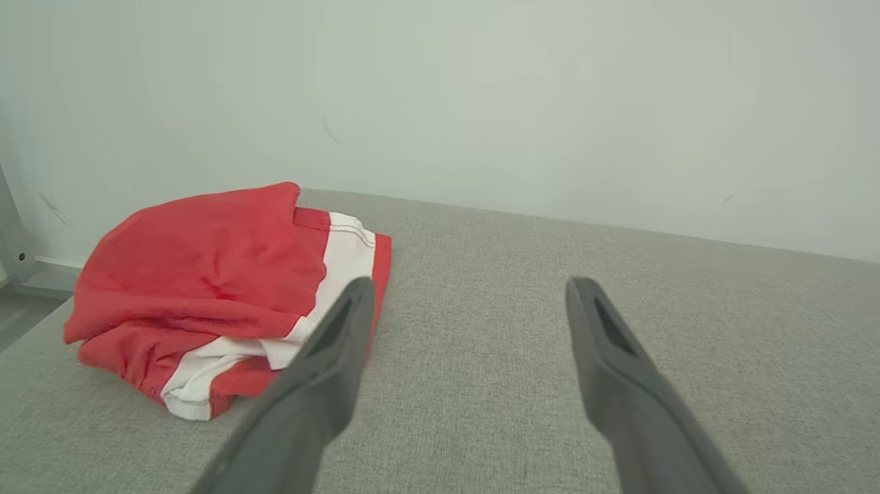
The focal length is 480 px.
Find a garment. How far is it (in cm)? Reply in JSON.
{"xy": [217, 274], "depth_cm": 26.9}
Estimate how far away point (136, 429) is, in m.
0.237
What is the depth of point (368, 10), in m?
0.576
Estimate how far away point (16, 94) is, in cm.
64.4
